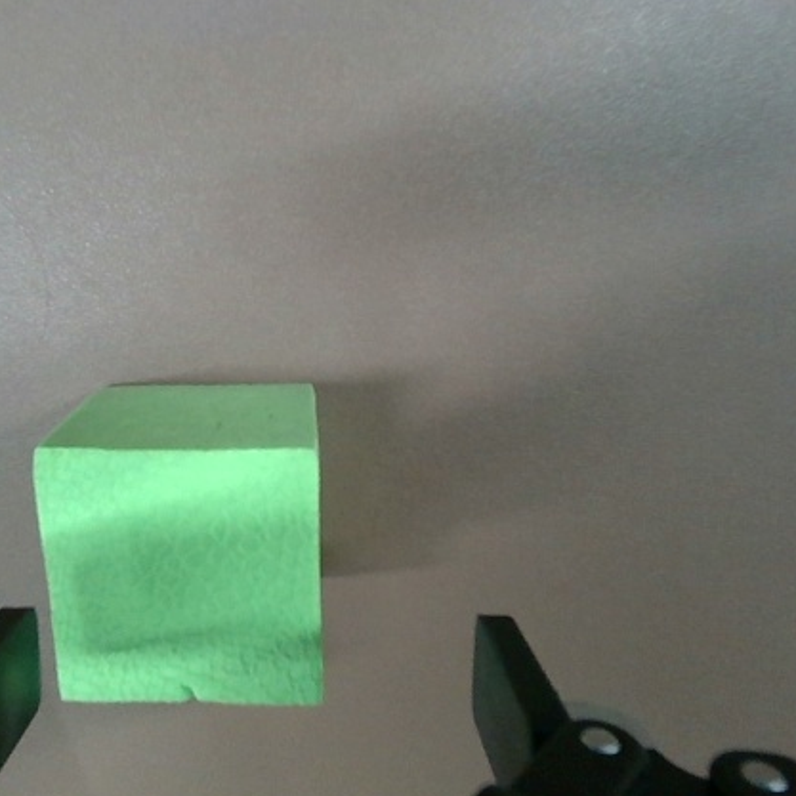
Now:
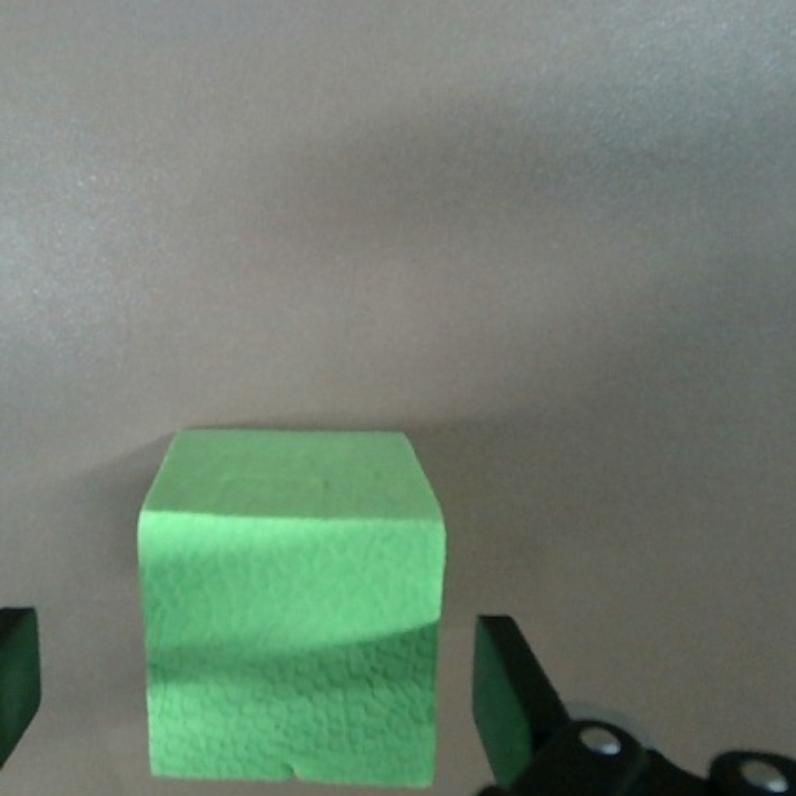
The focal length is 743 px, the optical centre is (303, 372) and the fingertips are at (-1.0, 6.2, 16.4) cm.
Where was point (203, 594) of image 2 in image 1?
[96, 523]
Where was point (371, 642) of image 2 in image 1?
[257, 566]
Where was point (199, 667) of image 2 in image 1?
[98, 594]
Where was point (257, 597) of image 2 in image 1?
[146, 525]
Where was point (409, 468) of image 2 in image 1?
[304, 411]
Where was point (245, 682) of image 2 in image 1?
[142, 608]
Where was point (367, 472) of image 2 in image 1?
[262, 414]
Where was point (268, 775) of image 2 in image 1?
[168, 697]
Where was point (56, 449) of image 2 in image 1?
out of view
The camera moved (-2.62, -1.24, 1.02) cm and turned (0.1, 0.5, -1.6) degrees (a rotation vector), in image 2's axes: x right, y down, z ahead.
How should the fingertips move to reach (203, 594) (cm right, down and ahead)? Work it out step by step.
Match in image 1: (96, 523)
Lens distortion: small
With the camera's turn undone = (96, 523) rotated by (-0.1, -0.5, 1.6) degrees = (85, 519)
Shift in x = 85 - 203 = -118 px
Pixels from centre = 85 - 303 = -218 px
Depth = (focal length · move right - pixels from centre · move ahead) / shift = (743 · (-2.62) - (-218) · 1.02) / (-118) = (-1946.66 - (-222.36)) / (-118) = -1724.3 / (-118) = 14.6 cm
Right of the camera = (x - centre x) · depth / focal length = (203 - 303) · 14.6 / 743 = -2.0 cm
Down from the camera = (y - centre y) · depth / focal length = (594 - 372) · 14.6 / 743 = 4.4 cm
From the fingertips = (right, down, depth) - fingertips = (-2.0, 4.4, 14.6) - (-1.0, 6.2, 16.4) = (-1.0, -1.8, -1.8) cm
Is that point where the fingertips would close? no
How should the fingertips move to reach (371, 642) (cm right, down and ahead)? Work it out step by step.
Match in image 1: (257, 566)
Lens distortion: small
With the camera's turn undone = (257, 566) rotated by (-0.1, -0.5, 1.6) degrees = (245, 566)
Shift in x = 245 - 371 = -126 px
Pixels from centre = 245 - 303 = -58 px
Depth = (focal length · move right - pixels from centre · move ahead) / shift = (743 · (-2.62) - (-58) · 1.02) / (-126) = (-1946.66 - (-59.16)) / (-126) = -1887.5 / (-126) = 15.0 cm
Right of the camera = (x - centre x) · depth / focal length = (371 - 303) · 15.0 / 743 = 1.4 cm
Down from the camera = (y - centre y) · depth / focal length = (642 - 372) · 15.0 / 743 = 5.5 cm
From the fingertips = (right, down, depth) - fingertips = (1.4, 5.5, 15.0) - (-1.0, 6.2, 16.4) = (2.4, -0.7, -1.4) cm
Is that point where the fingertips would close? maybe
